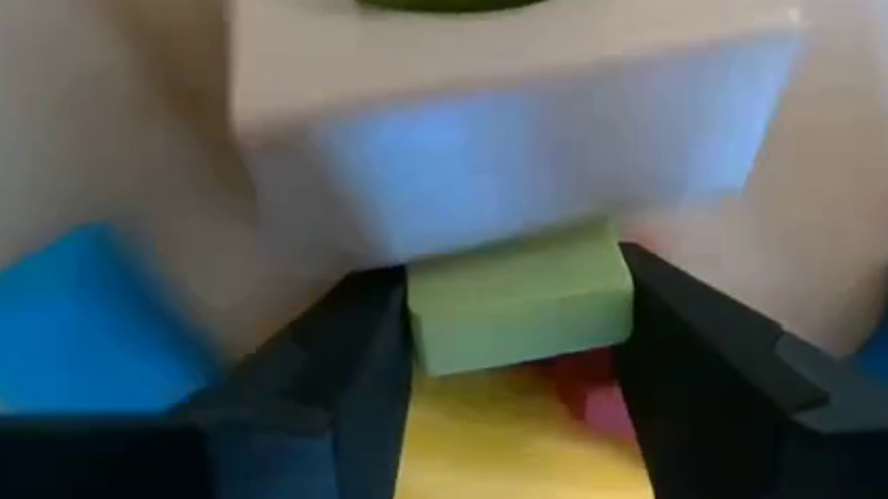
What's the depth to the green block at (523, 300) (centimeters)? Just the number.
Answer:
8.5
Give me the longest visible dimension of the green block at (523, 300). Measure in centimeters. Just the number.
Answer:
2.9
3 cm of clearance, enough for the green block at (523, 300)?
Answer:
yes
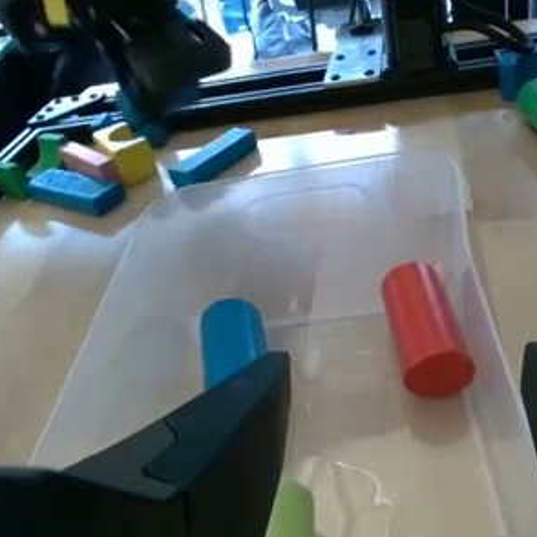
What's the depth to the red cylinder at (439, 368) (centimeters)? Just the number.
Answer:
23.7
1.3 cm of clearance, enough for the red cylinder at (439, 368)?
Answer:
no
